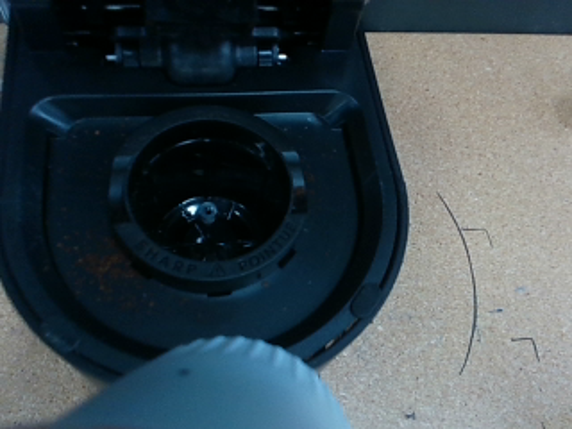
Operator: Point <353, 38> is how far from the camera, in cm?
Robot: 19.0 cm.
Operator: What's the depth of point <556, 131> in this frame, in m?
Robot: 0.550 m.
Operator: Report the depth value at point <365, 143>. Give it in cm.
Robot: 17.9 cm.
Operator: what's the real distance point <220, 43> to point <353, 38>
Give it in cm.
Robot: 4.7 cm.
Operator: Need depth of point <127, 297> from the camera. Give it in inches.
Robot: 6.0 in.
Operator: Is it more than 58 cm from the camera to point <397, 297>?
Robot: Nope.
